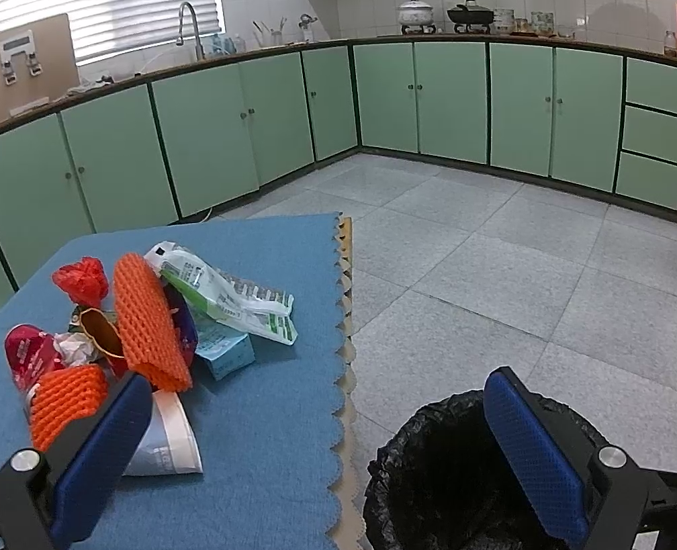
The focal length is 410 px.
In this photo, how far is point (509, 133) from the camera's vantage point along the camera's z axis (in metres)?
1.967

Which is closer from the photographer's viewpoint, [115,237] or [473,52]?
[115,237]

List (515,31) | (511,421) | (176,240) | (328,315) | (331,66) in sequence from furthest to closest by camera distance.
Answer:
(331,66) > (515,31) > (176,240) > (328,315) > (511,421)

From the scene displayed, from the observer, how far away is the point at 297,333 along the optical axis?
0.421 meters

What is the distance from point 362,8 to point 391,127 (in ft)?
3.743

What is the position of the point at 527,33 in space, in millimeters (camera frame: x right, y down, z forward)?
(1013, -1246, 1725)

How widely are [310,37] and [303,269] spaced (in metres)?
2.791

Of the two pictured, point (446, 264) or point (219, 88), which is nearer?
point (446, 264)

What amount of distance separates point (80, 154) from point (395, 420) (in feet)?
5.095

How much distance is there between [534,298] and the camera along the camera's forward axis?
123.5 centimetres

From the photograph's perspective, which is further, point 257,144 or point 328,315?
point 257,144

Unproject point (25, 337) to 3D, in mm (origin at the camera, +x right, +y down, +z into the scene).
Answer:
(-354, 77, 368)

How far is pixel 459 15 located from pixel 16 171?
7.785 ft

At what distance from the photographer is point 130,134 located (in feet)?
5.134

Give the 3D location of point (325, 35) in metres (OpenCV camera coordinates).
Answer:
(-0.085, -1.859, 2.822)

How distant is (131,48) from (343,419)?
7.711 ft

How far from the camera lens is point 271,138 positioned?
2148mm

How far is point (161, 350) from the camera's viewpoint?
0.297m

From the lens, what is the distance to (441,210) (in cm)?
184.8

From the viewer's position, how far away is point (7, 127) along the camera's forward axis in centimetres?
114.3

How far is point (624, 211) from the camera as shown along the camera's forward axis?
165.7 centimetres

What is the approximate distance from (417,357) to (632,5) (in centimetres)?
228.1

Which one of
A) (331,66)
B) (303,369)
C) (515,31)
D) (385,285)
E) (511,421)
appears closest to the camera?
(511,421)
